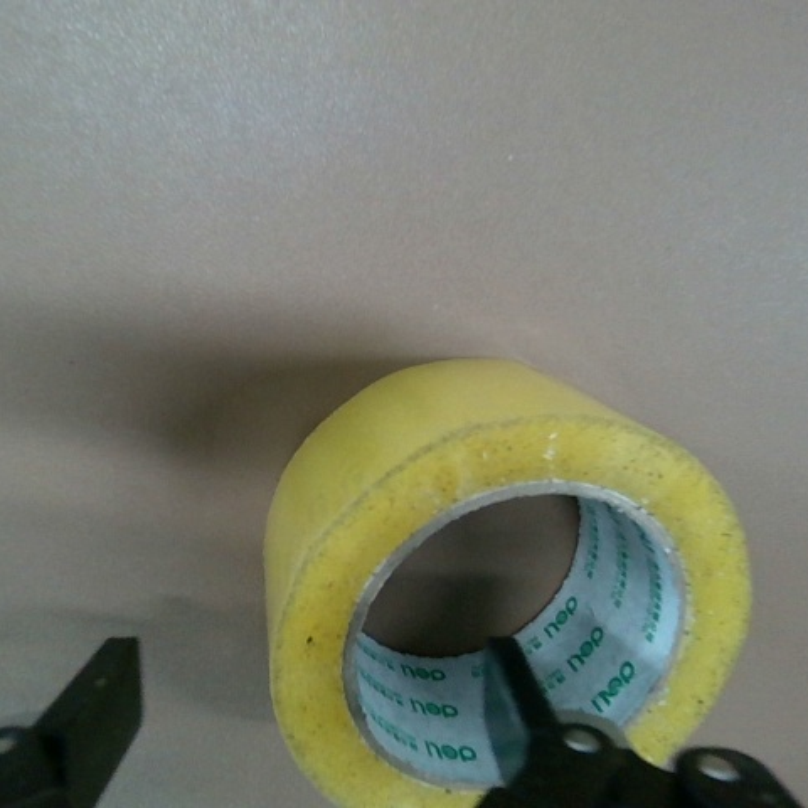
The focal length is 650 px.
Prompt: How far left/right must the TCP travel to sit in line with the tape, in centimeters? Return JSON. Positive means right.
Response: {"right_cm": 8.0}

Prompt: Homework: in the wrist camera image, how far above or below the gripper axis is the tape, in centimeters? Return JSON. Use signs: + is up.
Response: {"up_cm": 0.5}

